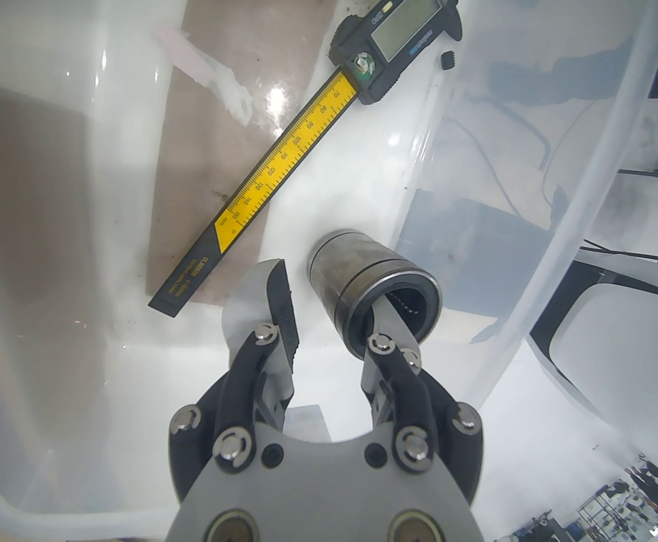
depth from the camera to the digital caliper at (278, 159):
0.12 m
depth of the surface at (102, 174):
0.11 m
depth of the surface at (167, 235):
0.13 m
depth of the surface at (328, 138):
0.13 m
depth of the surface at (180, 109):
0.11 m
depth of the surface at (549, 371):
0.38 m
